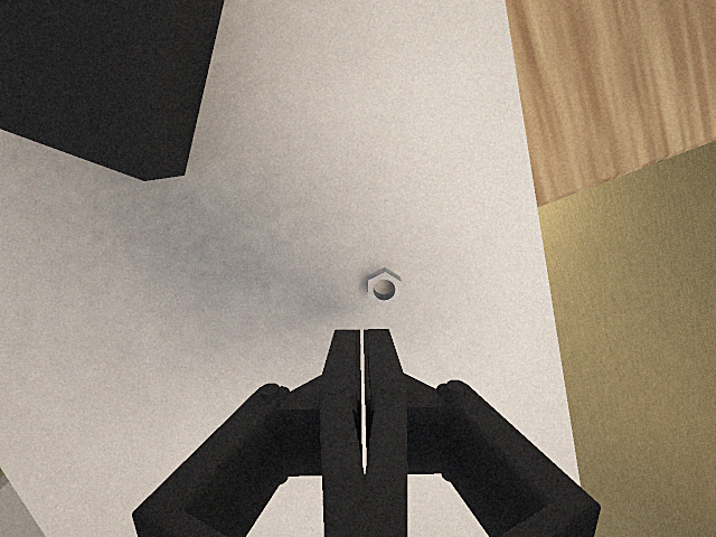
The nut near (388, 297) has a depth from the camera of 0.159 m.
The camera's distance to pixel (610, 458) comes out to 1.196 m.
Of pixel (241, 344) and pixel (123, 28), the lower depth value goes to pixel (123, 28).
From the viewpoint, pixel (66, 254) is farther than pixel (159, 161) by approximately 0.034 m.
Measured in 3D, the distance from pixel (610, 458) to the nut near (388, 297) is 1.398 m.
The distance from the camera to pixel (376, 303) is 0.165 m.
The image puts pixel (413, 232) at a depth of 0.155 m.
